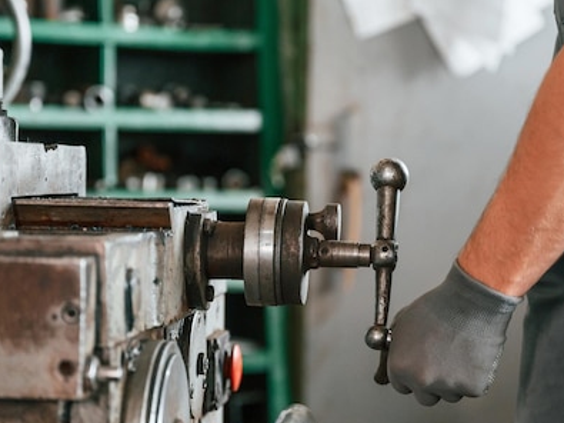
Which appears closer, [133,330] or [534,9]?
[133,330]

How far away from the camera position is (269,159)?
11.2ft

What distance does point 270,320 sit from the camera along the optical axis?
10.7 feet

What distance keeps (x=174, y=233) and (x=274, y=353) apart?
2186 millimetres

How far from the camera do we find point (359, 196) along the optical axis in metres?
2.87

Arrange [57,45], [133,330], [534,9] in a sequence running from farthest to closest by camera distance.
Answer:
1. [57,45]
2. [534,9]
3. [133,330]

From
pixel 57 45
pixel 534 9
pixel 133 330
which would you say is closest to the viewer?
pixel 133 330

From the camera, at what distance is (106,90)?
3235mm

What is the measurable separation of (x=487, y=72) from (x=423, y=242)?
50cm

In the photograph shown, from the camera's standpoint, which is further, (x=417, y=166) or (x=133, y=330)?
(x=417, y=166)

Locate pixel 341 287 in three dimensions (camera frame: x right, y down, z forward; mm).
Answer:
(166, 212, 2890)

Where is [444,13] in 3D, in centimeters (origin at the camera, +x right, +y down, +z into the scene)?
(45, -54, 288)

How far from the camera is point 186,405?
3.72 feet

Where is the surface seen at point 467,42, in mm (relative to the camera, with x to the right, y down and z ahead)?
(511, -466, 2883)

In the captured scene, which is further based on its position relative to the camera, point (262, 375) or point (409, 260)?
point (262, 375)

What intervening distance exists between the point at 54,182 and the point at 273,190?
83.5 inches

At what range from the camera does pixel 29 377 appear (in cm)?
90

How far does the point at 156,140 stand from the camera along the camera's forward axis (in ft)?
12.1

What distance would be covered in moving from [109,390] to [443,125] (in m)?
2.11

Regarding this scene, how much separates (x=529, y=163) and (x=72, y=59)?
8.91 ft

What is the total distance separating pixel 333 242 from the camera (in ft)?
3.89

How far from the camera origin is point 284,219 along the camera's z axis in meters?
1.18

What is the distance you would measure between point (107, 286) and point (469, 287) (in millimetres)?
424
